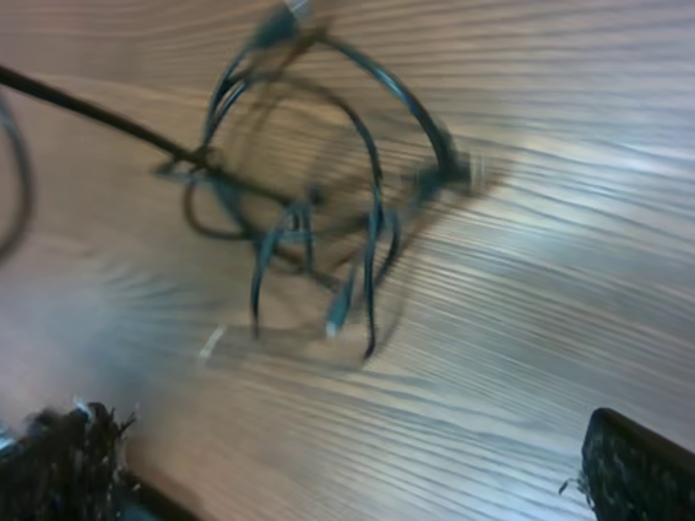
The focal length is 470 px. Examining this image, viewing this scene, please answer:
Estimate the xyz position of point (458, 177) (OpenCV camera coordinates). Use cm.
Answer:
(6.8, -5.1, 28.5)

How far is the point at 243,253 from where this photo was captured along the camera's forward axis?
37.4cm

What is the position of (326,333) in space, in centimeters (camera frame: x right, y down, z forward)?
(-1.5, 5.3, 34.1)

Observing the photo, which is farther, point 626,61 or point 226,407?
point 226,407

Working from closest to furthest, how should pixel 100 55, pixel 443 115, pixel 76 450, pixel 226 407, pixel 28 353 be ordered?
pixel 76 450, pixel 443 115, pixel 226 407, pixel 100 55, pixel 28 353

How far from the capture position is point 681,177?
22.9 cm

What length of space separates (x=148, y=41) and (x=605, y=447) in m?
0.45

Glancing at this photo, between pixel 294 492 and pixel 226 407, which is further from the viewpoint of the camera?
pixel 226 407

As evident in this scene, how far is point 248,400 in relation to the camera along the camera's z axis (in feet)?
1.26

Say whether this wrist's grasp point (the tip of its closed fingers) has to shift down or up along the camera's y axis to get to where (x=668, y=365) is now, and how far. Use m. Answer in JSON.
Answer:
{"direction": "down", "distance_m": 0.020}

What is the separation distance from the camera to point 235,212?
1.233 ft

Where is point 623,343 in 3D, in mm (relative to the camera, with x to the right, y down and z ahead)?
(148, 45, 248)

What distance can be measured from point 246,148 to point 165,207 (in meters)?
0.10

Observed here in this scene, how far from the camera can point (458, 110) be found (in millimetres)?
282

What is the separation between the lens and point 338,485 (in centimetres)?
34.6

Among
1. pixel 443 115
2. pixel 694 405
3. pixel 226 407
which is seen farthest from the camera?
pixel 226 407

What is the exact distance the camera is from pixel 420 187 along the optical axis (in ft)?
0.98

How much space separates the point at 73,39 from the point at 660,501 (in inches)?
22.31

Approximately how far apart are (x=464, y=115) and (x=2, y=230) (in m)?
0.55

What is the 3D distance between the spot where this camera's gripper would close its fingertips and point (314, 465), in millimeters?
288

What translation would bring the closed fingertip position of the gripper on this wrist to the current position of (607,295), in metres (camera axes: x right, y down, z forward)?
(0.139, -0.015, 0.155)

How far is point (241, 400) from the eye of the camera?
38.8cm

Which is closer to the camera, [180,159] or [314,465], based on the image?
[314,465]

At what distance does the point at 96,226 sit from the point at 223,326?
0.19 meters

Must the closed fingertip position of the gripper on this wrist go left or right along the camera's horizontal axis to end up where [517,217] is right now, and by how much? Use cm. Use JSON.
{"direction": "right", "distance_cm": 9.7}

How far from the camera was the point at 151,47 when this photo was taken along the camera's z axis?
0.41m

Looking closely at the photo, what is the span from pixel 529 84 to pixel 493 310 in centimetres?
13.2
